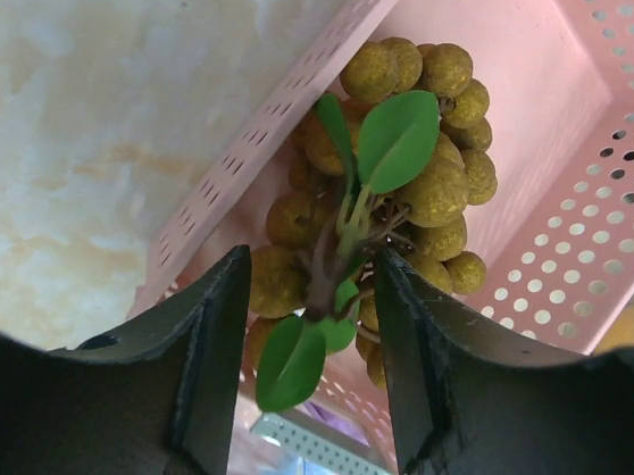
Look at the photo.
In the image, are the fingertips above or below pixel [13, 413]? Above.
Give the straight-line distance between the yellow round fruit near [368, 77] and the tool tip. About 2.8 inches.
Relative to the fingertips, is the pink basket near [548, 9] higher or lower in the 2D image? Higher.
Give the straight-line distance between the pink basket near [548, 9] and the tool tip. About 9.5 inches.
